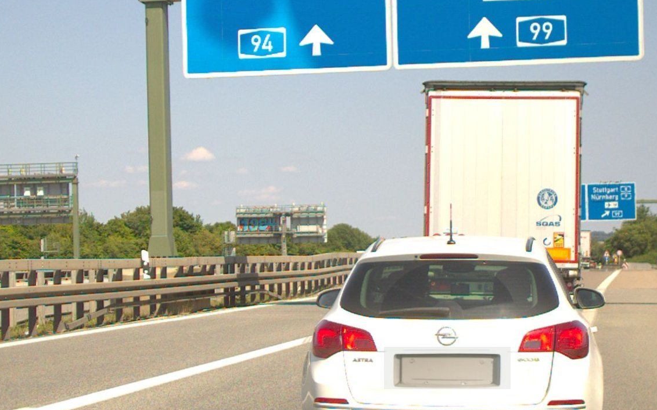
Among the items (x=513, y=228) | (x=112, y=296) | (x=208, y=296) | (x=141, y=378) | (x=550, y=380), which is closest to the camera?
(x=550, y=380)

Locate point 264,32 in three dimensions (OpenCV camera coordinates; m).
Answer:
(-1.41, -3.75, 43.57)

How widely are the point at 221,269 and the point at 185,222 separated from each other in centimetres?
156

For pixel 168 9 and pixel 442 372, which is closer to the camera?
pixel 442 372

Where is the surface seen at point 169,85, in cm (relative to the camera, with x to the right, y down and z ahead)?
(-353, -264, 4409)

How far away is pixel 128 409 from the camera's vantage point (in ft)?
55.6

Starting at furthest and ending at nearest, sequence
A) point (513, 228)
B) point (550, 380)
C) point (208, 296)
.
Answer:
point (208, 296) > point (513, 228) > point (550, 380)

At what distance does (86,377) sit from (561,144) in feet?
43.7

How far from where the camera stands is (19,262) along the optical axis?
99.3 feet

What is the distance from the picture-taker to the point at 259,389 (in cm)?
1939

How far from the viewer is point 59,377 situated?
20.8 metres

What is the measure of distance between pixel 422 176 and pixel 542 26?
11.4 metres

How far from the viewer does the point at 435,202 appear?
31988mm

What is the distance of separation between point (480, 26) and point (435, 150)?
445 inches

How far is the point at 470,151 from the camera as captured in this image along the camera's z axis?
3243 centimetres

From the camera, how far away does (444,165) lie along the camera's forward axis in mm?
32187

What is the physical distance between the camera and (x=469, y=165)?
32471mm

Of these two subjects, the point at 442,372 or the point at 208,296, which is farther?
the point at 208,296

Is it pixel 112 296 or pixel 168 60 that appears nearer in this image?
pixel 112 296

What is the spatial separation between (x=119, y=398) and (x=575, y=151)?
15525 mm

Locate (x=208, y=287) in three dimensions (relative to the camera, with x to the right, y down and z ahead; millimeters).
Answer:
(-2514, 1731, 41621)

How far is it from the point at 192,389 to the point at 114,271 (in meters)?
17.1

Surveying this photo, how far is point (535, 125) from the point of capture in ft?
106
